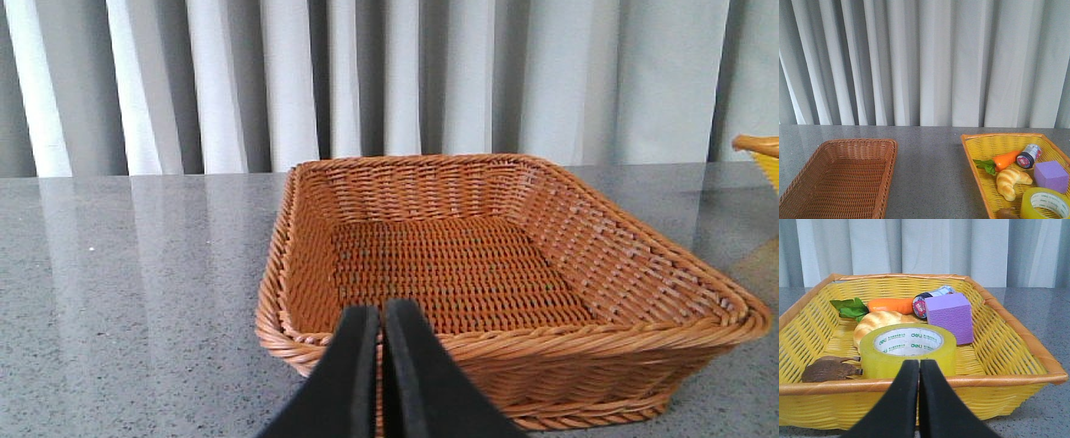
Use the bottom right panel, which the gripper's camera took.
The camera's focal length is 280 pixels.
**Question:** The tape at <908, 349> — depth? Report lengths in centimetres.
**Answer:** 37.1

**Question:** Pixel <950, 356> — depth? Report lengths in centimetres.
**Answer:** 29.8

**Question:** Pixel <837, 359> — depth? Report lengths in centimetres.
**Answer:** 31.3

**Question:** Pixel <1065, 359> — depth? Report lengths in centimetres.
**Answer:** 40.6

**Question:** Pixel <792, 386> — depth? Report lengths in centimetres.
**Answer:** 21.0

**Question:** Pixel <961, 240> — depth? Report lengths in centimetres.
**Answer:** 70.9

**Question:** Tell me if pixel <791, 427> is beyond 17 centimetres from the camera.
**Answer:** yes

